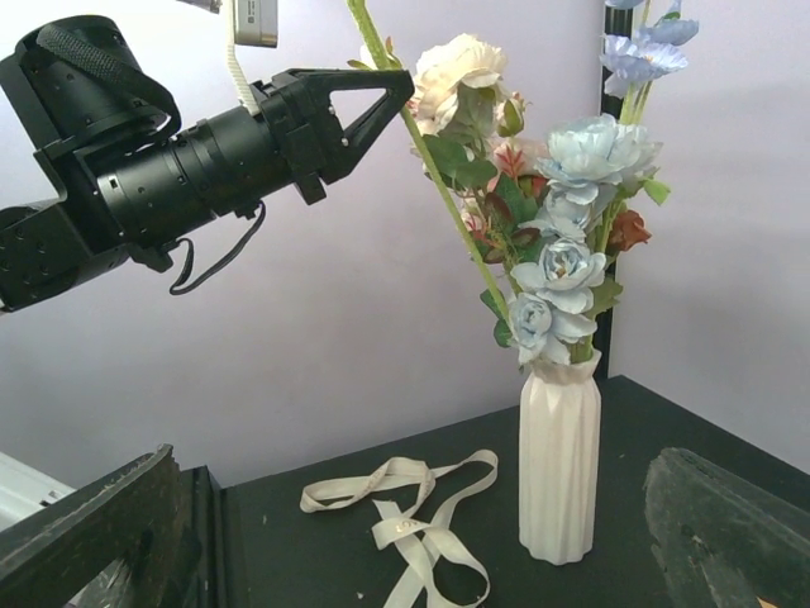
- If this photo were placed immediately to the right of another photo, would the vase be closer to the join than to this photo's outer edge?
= no
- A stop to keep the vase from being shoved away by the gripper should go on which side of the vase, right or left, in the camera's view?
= right
